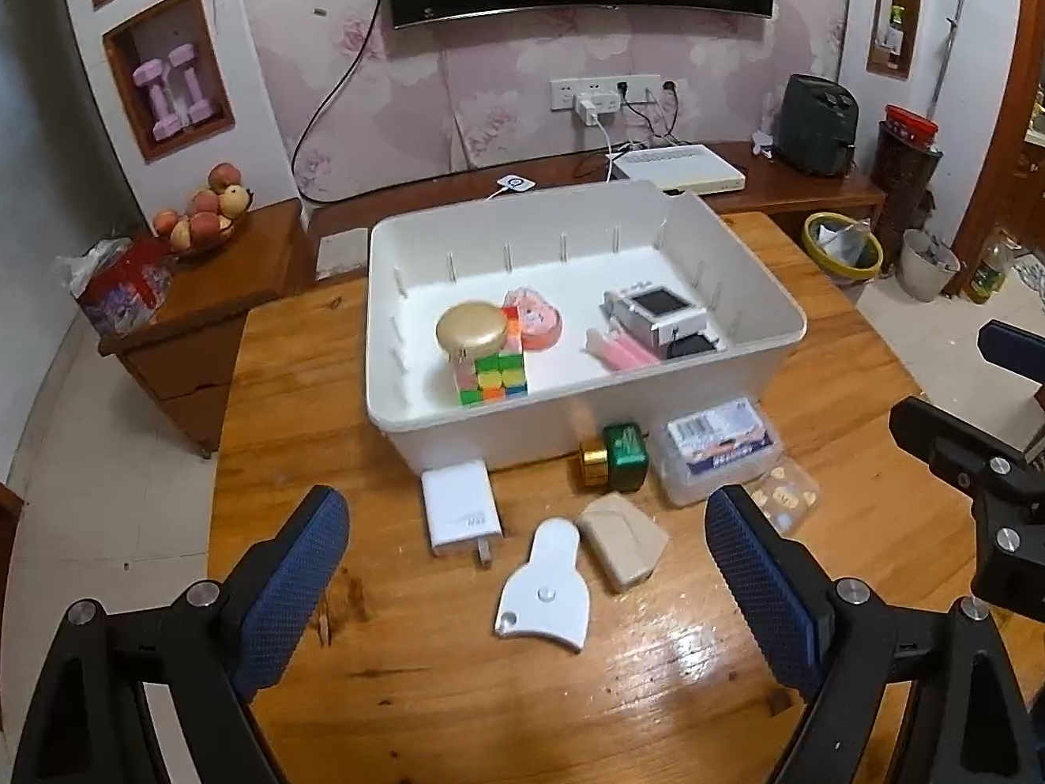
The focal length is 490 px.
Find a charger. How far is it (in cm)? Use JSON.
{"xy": [460, 510], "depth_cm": 29.6}
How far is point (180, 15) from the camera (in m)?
0.710
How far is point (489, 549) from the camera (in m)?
0.291
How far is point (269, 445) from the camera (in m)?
0.367
